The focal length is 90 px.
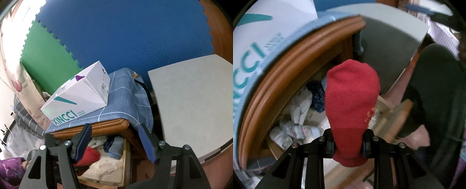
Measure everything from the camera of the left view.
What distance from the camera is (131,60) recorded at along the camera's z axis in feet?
1.746

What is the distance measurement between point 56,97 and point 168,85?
0.385 m

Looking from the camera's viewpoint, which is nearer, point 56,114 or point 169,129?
point 169,129

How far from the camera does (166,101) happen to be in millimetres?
229

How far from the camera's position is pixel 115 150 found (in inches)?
13.11

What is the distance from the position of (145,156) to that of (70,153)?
1.752 feet

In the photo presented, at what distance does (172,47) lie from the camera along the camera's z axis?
1.380 ft

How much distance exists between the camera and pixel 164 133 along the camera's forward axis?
0.166 m

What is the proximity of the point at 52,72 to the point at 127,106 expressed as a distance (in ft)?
2.536

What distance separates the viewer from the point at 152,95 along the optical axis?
62.5cm

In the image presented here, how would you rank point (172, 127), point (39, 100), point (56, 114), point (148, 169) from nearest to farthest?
point (172, 127), point (56, 114), point (148, 169), point (39, 100)

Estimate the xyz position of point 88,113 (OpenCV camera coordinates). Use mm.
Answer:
(-97, 67, 303)

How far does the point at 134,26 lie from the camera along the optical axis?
15.54 inches

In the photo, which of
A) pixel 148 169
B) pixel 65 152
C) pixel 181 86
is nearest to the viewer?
pixel 65 152

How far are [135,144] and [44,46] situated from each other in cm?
90.4

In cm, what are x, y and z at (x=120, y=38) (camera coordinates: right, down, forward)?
(2.4, -32.6, 45.6)

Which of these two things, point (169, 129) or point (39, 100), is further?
point (39, 100)

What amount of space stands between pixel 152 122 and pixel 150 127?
2.6 cm

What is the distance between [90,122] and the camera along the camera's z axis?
0.824 feet

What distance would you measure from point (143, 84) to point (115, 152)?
40.7 cm

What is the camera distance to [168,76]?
0.312 meters

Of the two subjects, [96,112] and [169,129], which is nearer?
[169,129]

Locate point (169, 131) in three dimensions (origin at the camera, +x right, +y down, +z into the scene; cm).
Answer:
(11.4, 7.7, 16.0)
